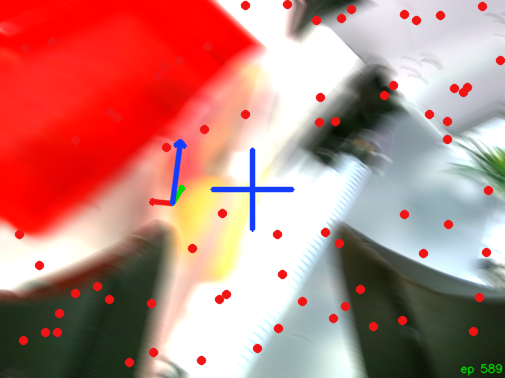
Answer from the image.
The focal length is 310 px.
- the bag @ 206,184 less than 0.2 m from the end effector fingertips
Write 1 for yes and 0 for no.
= 1
